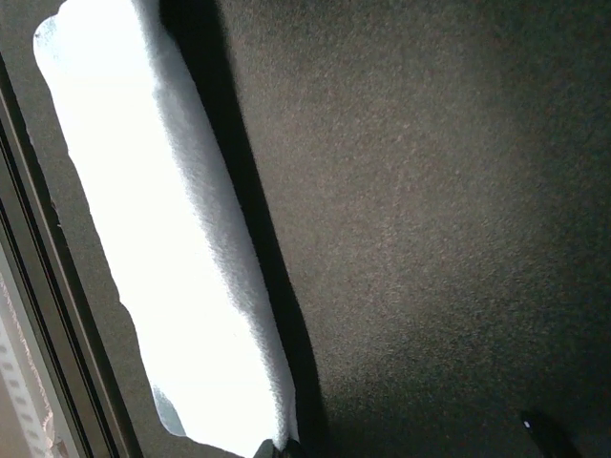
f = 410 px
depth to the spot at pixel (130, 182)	4.5 inches
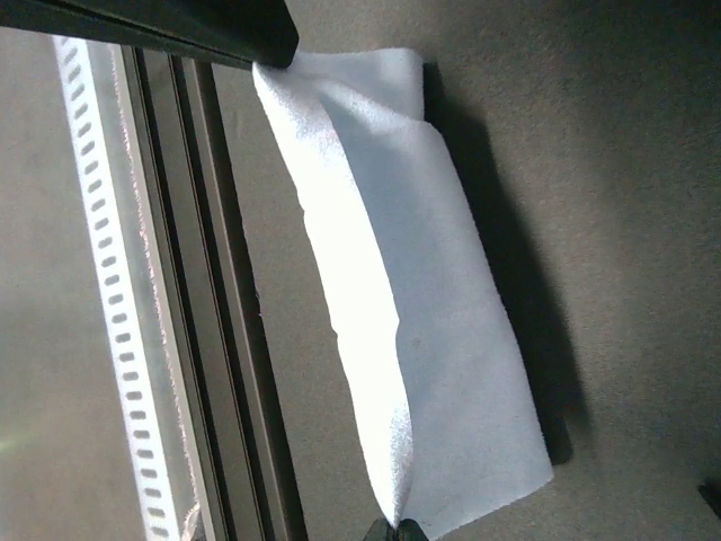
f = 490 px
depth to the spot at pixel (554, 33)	4.8 inches
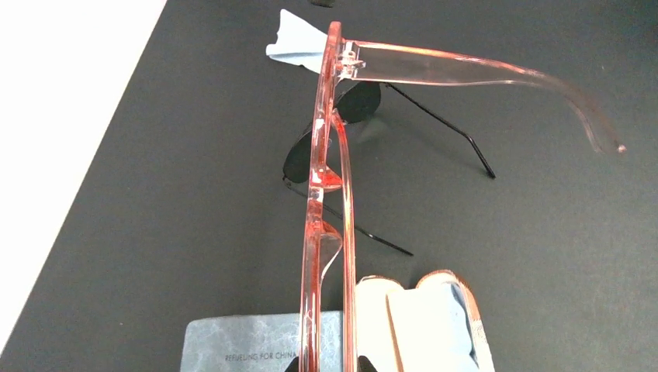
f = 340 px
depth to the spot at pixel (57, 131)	19.0 inches
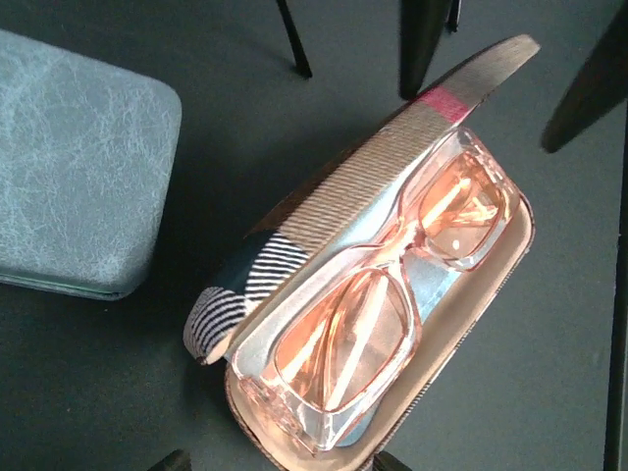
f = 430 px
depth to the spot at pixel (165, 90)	5.1 inches
